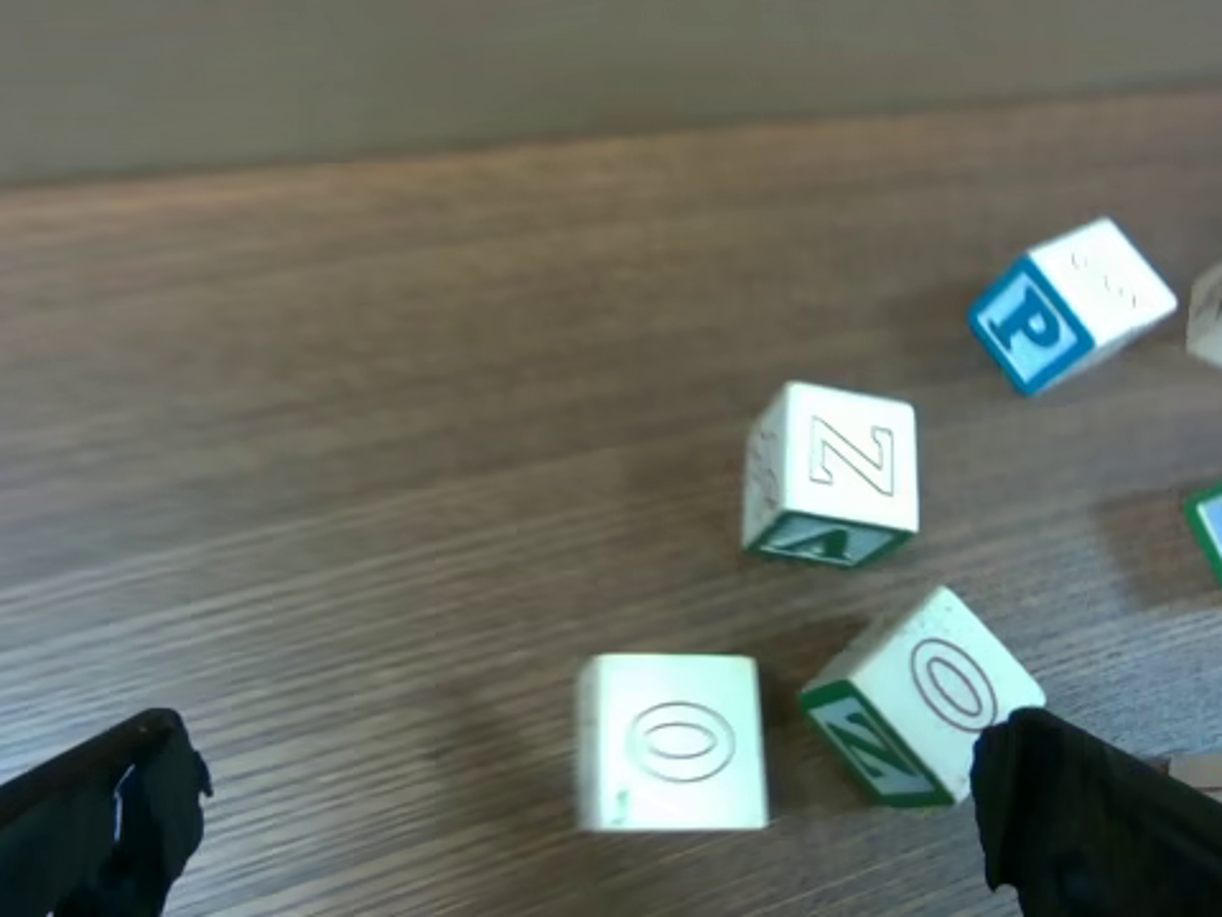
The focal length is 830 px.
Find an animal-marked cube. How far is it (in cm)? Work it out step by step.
Pixel: (1075, 301)
Edges: (1030, 250), (1104, 357)
Size in the image = √((1104 − 1030)² + (357 − 250)²) = 130 px
Actual size ≈ 3.2 cm
Distance = focal length × actual size ÷ size in the image = 830 × 3.2 ÷ 130 = 20.4 cm
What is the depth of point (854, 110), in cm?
25.6
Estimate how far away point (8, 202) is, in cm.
20.4
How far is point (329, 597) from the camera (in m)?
0.18
